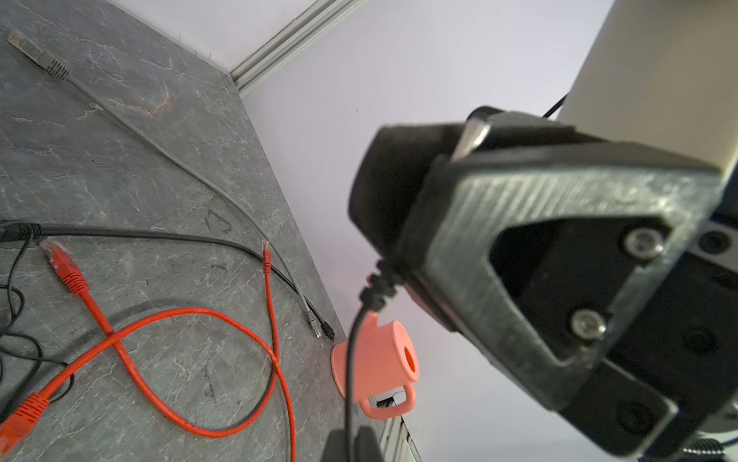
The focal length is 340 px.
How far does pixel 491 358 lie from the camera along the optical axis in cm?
7.5

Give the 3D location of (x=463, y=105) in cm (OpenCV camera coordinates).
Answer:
(17.2, -21.5, 66.9)

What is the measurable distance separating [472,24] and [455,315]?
0.714 m

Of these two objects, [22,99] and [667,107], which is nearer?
[667,107]

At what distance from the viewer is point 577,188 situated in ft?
0.211

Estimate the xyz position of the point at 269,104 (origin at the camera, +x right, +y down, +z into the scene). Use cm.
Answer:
(-21.2, -24.8, 73.1)

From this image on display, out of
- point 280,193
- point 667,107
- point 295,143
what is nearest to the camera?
point 667,107

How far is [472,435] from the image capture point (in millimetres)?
686

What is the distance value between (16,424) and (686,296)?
29.8 cm

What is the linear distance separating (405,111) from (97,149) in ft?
1.696

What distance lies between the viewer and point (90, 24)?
1.256ft

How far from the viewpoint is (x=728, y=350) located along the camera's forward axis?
0.090m

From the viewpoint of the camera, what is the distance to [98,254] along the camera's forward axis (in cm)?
27.1

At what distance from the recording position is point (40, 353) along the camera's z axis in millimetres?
202

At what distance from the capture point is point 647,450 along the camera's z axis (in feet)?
0.290

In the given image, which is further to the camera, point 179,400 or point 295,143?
point 295,143

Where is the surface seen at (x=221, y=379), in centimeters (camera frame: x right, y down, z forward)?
(-15.0, 14.1, 33.1)

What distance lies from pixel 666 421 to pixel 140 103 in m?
0.504

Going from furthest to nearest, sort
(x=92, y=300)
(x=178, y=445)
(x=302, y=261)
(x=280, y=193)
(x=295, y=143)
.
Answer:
(x=295, y=143) > (x=280, y=193) > (x=302, y=261) > (x=178, y=445) > (x=92, y=300)

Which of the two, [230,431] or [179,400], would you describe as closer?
[179,400]

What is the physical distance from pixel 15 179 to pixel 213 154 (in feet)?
0.898

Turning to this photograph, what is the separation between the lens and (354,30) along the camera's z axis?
70.0cm

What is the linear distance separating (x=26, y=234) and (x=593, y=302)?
31.9 cm
